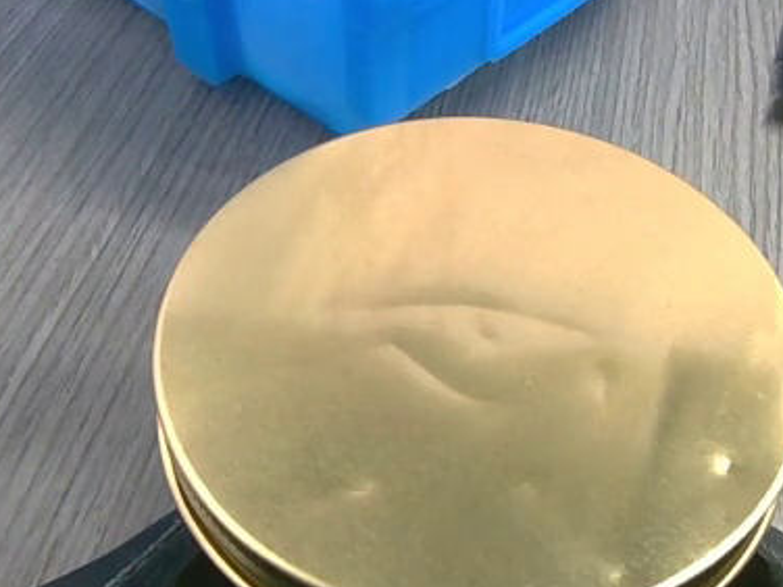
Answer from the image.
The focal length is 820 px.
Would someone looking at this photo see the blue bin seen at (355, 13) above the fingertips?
yes
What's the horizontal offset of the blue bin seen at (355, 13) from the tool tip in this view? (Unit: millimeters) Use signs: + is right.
-24
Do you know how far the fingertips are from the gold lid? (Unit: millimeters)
56
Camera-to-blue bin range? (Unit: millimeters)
162
